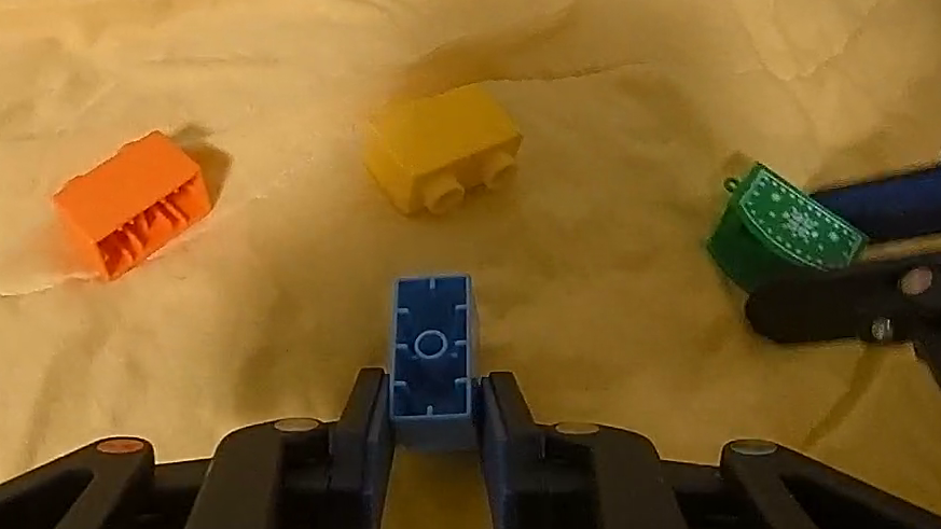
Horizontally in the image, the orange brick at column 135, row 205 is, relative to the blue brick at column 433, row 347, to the left.
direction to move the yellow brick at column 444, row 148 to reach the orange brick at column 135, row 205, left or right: left
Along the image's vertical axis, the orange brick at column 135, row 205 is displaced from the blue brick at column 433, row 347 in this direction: up.
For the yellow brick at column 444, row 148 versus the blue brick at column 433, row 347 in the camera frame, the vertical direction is up.
